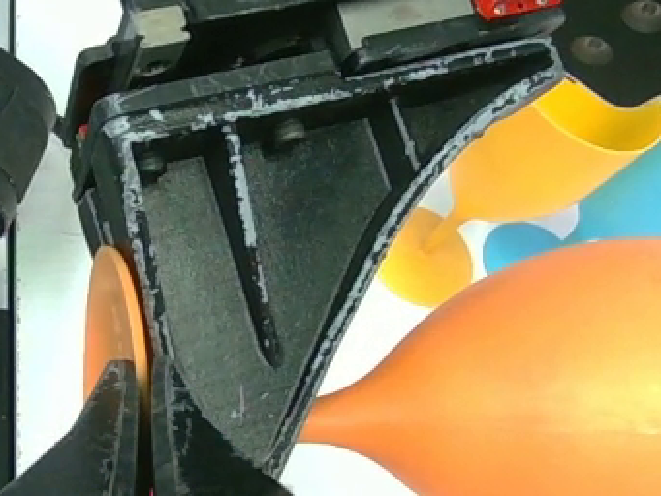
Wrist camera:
Question: Let me know the depth of the point at [156, 388]. [centimetres]
Answer: 12.4

Question: Compared to the point at [644, 86], how much farther from the lens is the point at [61, 175]? [centimetres]
Answer: 25.7

Question: Which is the closer of the two, the point at [559, 144] or the point at [105, 88]?
Answer: point at [105, 88]

Question: Range to the point at [313, 309]? [centimetres]
Answer: 17.3

Question: How long would a straight line from the point at [239, 47] to the point at [156, 388] be? [centimetres]
Answer: 7.4

Question: Camera-to-point at [239, 47] range? [centimetres]
Answer: 16.6

